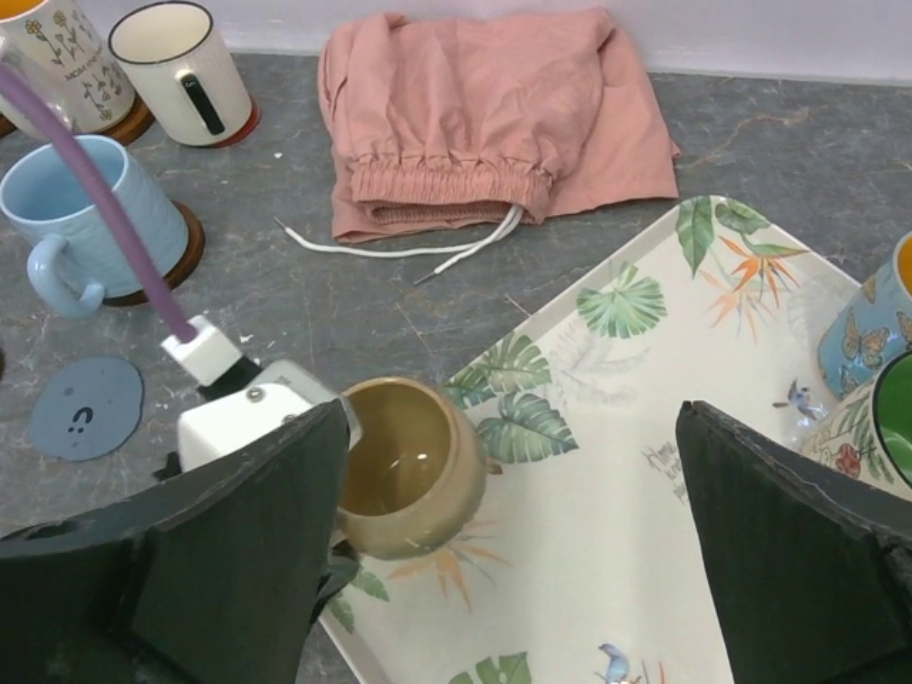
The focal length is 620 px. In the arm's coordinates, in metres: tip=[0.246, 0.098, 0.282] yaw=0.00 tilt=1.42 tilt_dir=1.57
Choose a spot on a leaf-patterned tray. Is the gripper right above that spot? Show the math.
Leaf-patterned tray: at (559, 599)
Where the gripper would land: (528, 589)
Error right in the image ~ 0.019 m
Error up in the image ~ -0.006 m
Image right, in the arm's axes = (cos(yaw), sin(yaw)) = (cos(0.00), sin(0.00)) = (1.000, 0.000)
Image up, in the arm's axes = (-sin(yaw), cos(yaw)) = (0.000, 1.000)
Move = error right * image right + error up * image up = 0.019 * (1.000, 0.000) + (-0.006) * (0.000, 1.000) = (0.019, -0.006) m
Goal = tip + move = (0.246, 0.098) + (0.019, -0.006) = (0.265, 0.092) m
Length of the move = sqrt(0.019**2 + (-0.006)**2) = 0.01992 m
Lined up (within 0.02 m)? 0.01992 < 0.02, so yes
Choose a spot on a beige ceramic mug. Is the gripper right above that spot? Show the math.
Beige ceramic mug: at (416, 463)
Where the gripper would land: (528, 589)
Error right in the image ~ -0.072 m
Error up in the image ~ 0.075 m
Image right, in the arm's axes = (cos(yaw), sin(yaw)) = (cos(0.00), sin(0.00)) = (1.000, 0.000)
Image up, in the arm's axes = (-sin(yaw), cos(yaw)) = (0.000, 1.000)
Move = error right * image right + error up * image up = -0.072 * (1.000, 0.000) + 0.075 * (0.000, 1.000) = (-0.072, 0.075) m
Goal = tip + move = (0.246, 0.098) + (-0.072, 0.075) = (0.174, 0.173) m
Length of the move = sqrt((-0.072)**2 + 0.075**2) = 0.104 m
Lined up (within 0.02 m)? 0.104 >= 0.02, so no
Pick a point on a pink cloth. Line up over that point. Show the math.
Pink cloth: at (492, 114)
Where the gripper would land: (528, 589)
Error right in the image ~ -0.024 m
Error up in the image ~ 0.355 m
Image right, in the arm's axes = (cos(yaw), sin(yaw)) = (cos(0.00), sin(0.00)) = (1.000, 0.000)
Image up, in the arm's axes = (-sin(yaw), cos(yaw)) = (0.000, 1.000)
Move = error right * image right + error up * image up = -0.024 * (1.000, 0.000) + 0.355 * (0.000, 1.000) = (-0.024, 0.355) m
Goal = tip + move = (0.246, 0.098) + (-0.024, 0.355) = (0.222, 0.453) m
Length of the move = sqrt((-0.024)**2 + 0.355**2) = 0.356 m
Already lined up (within 0.02 m)? 0.356 >= 0.02, so no
